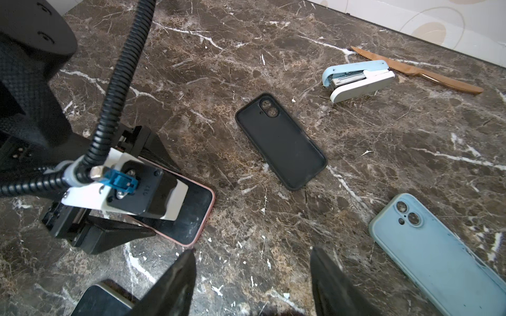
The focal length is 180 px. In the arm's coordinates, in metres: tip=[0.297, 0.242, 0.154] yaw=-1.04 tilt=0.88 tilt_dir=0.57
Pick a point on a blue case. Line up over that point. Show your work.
Blue case: pixel (438, 254)
Going straight down, the gripper lands at: (256, 246)
Error right in the picture ≈ 0.216 m
Error up in the picture ≈ -0.009 m
Picture right, in the arm's axes = (cos(yaw), sin(yaw)) = (cos(-1.04), sin(-1.04)) = (0.506, -0.862)
Picture up, in the arm's axes = (-sin(yaw), cos(yaw)) = (0.862, 0.506)
Move = error right · picture right + error up · picture up = 0.216 · (0.506, -0.862) + (-0.009) · (0.862, 0.506) = (0.102, -0.191) m
Goal = tip + move = (0.297, 0.242) + (0.102, -0.191) = (0.399, 0.051) m
Distance to move = √(0.102² + (-0.191)²) = 0.217 m
Lined up already (within 0.02 m)? 0.217 ≥ 0.02, so no
